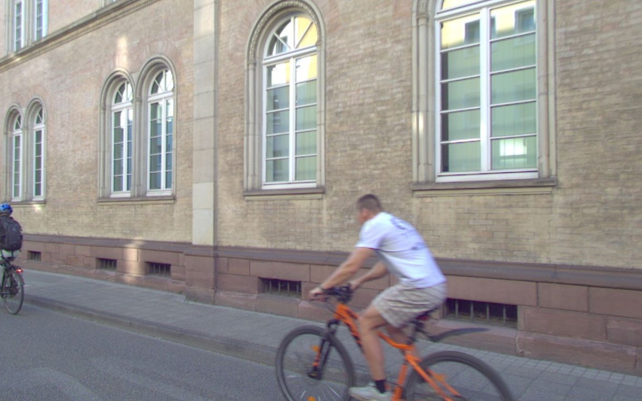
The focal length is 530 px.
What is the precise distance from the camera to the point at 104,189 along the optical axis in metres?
11.4

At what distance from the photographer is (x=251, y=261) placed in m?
8.12

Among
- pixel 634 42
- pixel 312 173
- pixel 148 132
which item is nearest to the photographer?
pixel 634 42

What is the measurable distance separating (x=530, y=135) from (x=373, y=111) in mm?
1836

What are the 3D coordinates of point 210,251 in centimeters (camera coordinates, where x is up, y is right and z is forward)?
(-82, -184, 866)

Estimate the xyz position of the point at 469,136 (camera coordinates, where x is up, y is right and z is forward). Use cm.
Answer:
(79, 185, 709)

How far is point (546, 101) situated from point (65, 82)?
11.0 m

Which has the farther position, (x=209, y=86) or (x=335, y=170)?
(x=209, y=86)

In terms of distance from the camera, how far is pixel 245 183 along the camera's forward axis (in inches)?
328

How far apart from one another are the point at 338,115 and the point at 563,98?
8.89 feet

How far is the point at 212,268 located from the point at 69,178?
5923 mm

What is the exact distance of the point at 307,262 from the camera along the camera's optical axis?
7477 millimetres

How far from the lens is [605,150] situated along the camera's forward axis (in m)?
5.56

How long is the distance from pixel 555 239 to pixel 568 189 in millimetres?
498

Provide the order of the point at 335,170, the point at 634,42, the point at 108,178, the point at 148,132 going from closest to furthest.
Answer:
the point at 634,42 → the point at 335,170 → the point at 148,132 → the point at 108,178

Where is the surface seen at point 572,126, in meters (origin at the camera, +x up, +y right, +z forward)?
(0.73, 2.49, 5.78)

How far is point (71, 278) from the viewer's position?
38.0 ft

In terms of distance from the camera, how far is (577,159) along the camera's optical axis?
5.72 m

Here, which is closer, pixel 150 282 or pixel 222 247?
pixel 222 247

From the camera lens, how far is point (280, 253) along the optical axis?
789 cm

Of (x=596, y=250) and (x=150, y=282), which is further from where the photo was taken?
(x=150, y=282)

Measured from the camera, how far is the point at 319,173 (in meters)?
8.37

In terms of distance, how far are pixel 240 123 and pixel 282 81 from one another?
108cm
